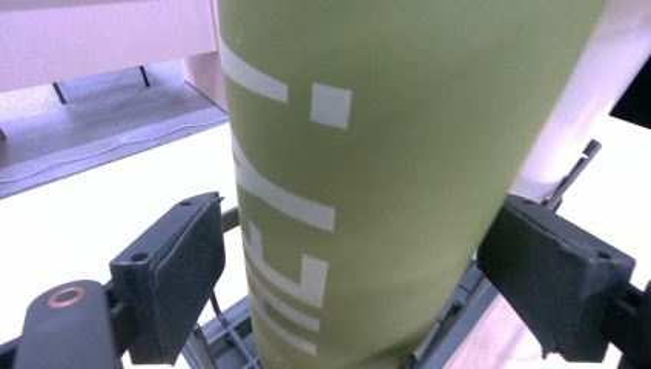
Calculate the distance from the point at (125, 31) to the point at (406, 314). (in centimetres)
169.8
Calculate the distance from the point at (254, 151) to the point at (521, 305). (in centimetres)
7.2
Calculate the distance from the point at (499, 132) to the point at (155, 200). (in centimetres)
29.9
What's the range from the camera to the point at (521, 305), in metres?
0.079
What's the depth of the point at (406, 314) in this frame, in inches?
3.4
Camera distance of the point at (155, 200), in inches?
11.6
